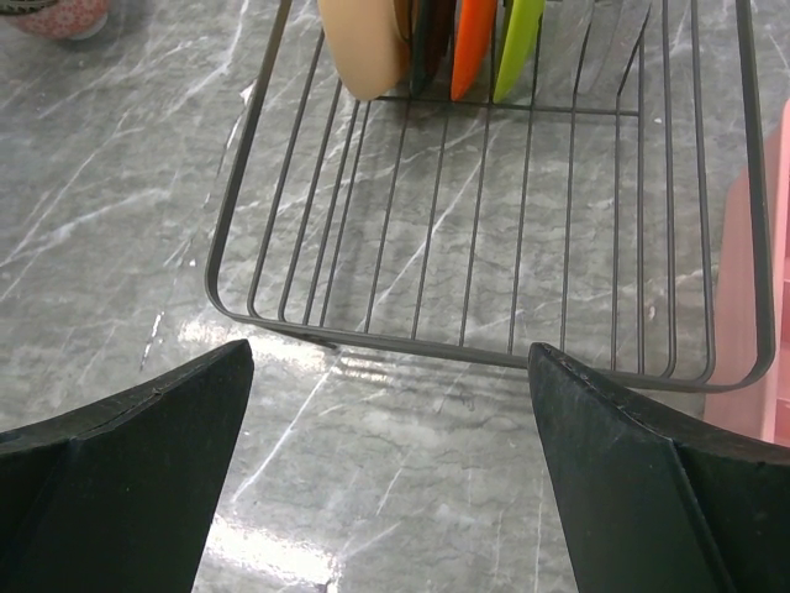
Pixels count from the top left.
Prompt: how far the tan plate at column 368, row 48 from gripper fingers
Reply in plain English.
Response: Measured from the fingertips, the tan plate at column 368, row 48 is 21.3 centimeters away.

Prompt: How far into the scene is the rack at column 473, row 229, counting from the camera? Reply in plain English.
Response: Relative to the camera, the rack sits at a depth of 35.1 centimeters.

Prompt: What's the along-axis gap between the gripper tips and the green plate at column 525, row 24? Reply in plain English.
Response: The remaining forward travel before the fingers are even with the green plate at column 525, row 24 is 22.0 centimeters.

